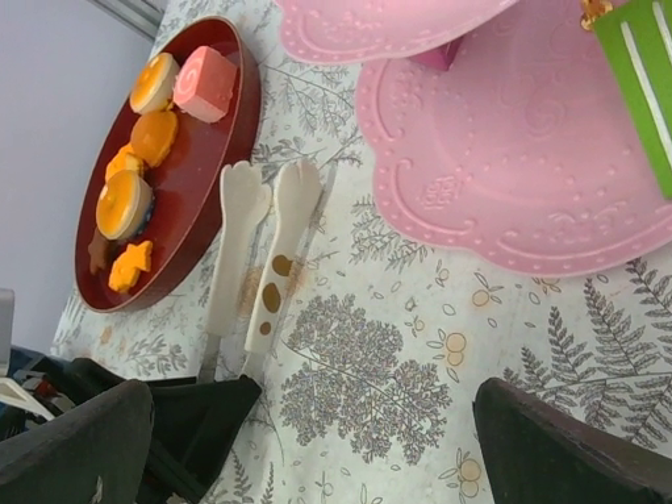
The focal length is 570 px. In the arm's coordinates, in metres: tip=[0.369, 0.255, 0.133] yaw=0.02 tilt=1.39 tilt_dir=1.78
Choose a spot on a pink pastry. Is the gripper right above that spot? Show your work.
Pink pastry: pixel (207, 75)
Going straight down, the gripper lands at: (537, 458)
Error right in the picture: about -0.216 m
Error up in the picture: about 0.354 m
Picture right, in the arm's axes = (cos(yaw), sin(yaw)) = (cos(0.02), sin(0.02)) = (1.000, 0.020)
Picture up, in the arm's axes = (-sin(yaw), cos(yaw)) = (-0.020, 1.000)
Move = error right * picture right + error up * picture up = -0.216 * (1.000, 0.020) + 0.354 * (-0.020, 1.000) = (-0.223, 0.350) m
New position = tip + move = (0.369, 0.255) + (-0.223, 0.350) = (0.146, 0.605) m
Length of the move = sqrt((-0.223)^2 + 0.350^2) = 0.415 m
Lined up (within 0.02 m)? 0.415 >= 0.02, so no
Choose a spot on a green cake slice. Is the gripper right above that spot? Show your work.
Green cake slice: pixel (652, 33)
Going straight down, the gripper lands at: (537, 458)
Error right in the picture: about 0.089 m
Error up in the picture: about 0.126 m
Picture right, in the arm's axes = (cos(yaw), sin(yaw)) = (cos(0.02), sin(0.02)) = (1.000, 0.020)
Picture up, in the arm's axes = (-sin(yaw), cos(yaw)) = (-0.020, 1.000)
Move = error right * picture right + error up * picture up = 0.089 * (1.000, 0.020) + 0.126 * (-0.020, 1.000) = (0.086, 0.128) m
New position = tip + move = (0.369, 0.255) + (0.086, 0.128) = (0.455, 0.383) m
Length of the move = sqrt(0.086^2 + 0.128^2) = 0.154 m
Lined up (within 0.02 m)? 0.154 >= 0.02, so no
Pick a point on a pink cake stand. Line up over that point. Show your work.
Pink cake stand: pixel (513, 178)
Going straight down, the gripper lands at: (537, 458)
Error right in the picture: about 0.015 m (measured in the arm's xy plane; from this camera angle, the point appears left of the landing spot)
Error up in the picture: about 0.130 m
Picture right, in the arm's axes = (cos(yaw), sin(yaw)) = (cos(0.02), sin(0.02)) = (1.000, 0.020)
Picture up, in the arm's axes = (-sin(yaw), cos(yaw)) = (-0.020, 1.000)
Move = error right * picture right + error up * picture up = 0.015 * (1.000, 0.020) + 0.130 * (-0.020, 1.000) = (0.012, 0.130) m
New position = tip + move = (0.369, 0.255) + (0.012, 0.130) = (0.381, 0.385) m
Length of the move = sqrt(0.012^2 + 0.130^2) = 0.131 m
Lined up already (within 0.02 m)? 0.131 >= 0.02, so no
